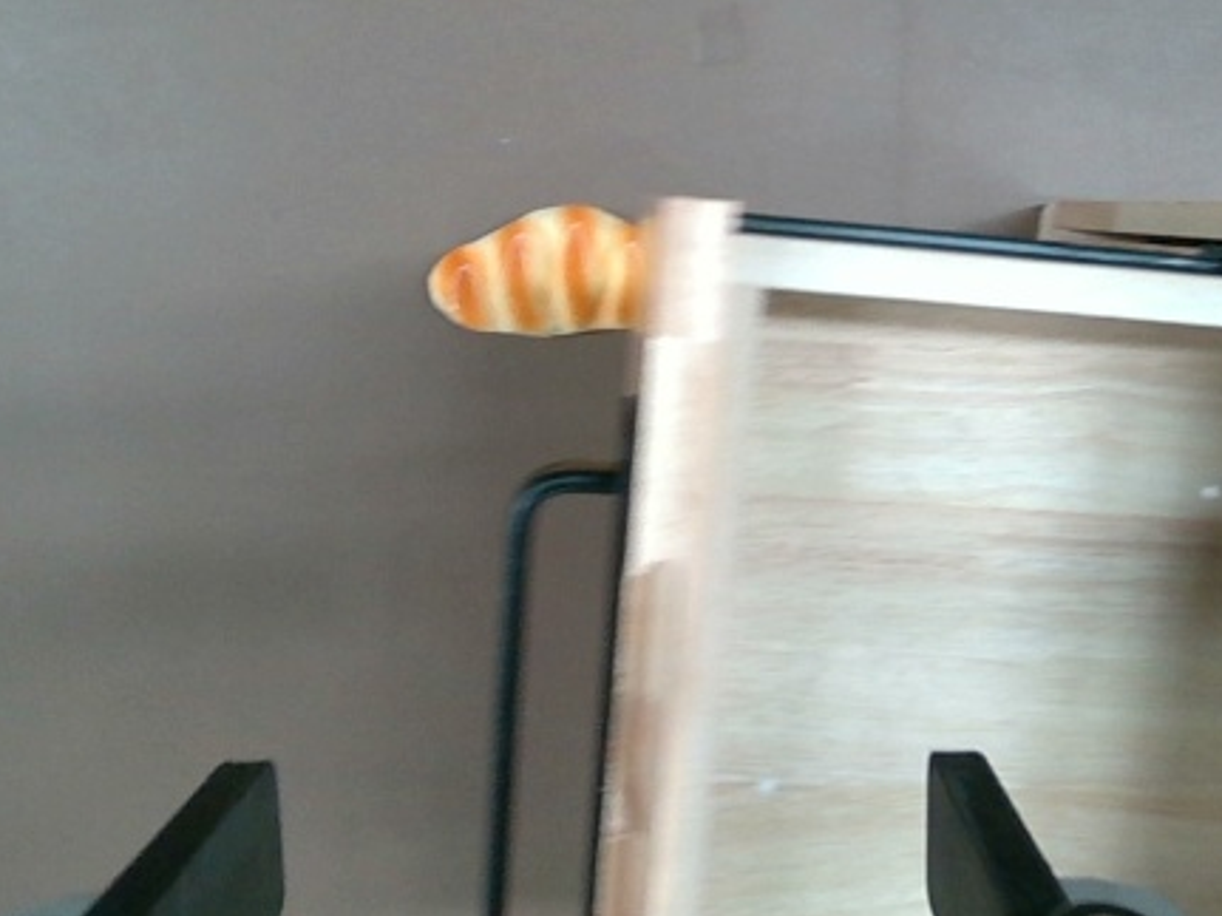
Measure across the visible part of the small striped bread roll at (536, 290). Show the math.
True size ~ 5.9 cm
Edges: (530, 214), (541, 335)
Size in the image = sqrt((541 - 530)**2 + (335 - 214)**2) = 121 px
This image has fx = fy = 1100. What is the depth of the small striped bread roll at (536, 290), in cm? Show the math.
Depth = focal length * true size / size in the image = 1100 * 5.9 / 121 = 53.6 cm
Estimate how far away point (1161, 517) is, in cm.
36.7
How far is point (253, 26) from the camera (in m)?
0.529
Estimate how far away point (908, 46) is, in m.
0.559
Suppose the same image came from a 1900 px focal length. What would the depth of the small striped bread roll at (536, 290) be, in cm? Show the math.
Depth = focal length * true size / size in the image = 1900 * 5.9 / 121 = 92.6 cm
